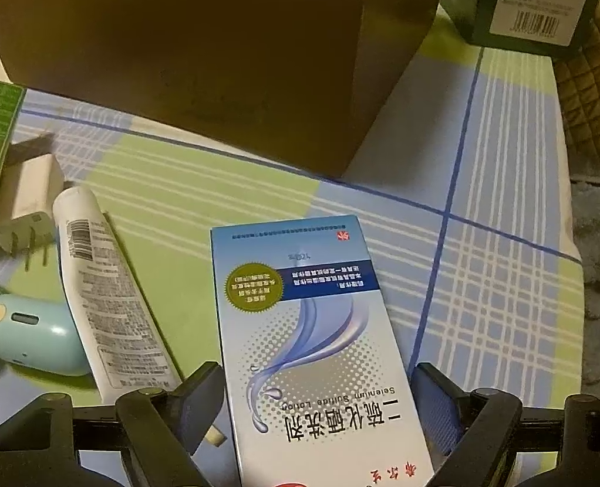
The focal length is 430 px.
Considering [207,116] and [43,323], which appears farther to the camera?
[207,116]

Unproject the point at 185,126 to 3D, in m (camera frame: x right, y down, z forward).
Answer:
(-0.076, -0.079, 0.280)

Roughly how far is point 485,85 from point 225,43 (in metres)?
0.22

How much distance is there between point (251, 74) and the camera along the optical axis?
0.724 feet

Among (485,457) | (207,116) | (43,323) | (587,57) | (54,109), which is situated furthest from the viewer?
(587,57)

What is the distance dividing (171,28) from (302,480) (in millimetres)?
225

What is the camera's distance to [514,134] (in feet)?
0.94

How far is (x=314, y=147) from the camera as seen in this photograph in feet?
0.80

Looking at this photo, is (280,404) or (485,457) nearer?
(485,457)

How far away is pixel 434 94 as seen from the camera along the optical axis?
0.31 m

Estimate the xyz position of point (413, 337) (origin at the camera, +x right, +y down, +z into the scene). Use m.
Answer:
(0.054, 0.044, 0.200)

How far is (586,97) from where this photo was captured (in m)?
0.48

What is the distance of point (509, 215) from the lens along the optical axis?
0.802ft

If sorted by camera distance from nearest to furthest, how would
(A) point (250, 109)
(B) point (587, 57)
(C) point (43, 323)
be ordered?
(C) point (43, 323)
(A) point (250, 109)
(B) point (587, 57)

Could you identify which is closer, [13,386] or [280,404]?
[280,404]

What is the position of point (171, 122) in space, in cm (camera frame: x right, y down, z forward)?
(-8.8, -8.3, 28.4)

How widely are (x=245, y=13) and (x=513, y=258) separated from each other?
19.2 centimetres

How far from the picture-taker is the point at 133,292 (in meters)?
0.20

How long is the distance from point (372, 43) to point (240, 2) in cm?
6.8

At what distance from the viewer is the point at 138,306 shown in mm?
196

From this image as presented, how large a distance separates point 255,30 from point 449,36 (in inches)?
10.06

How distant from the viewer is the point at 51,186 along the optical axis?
234mm

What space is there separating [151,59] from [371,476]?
9.76 inches
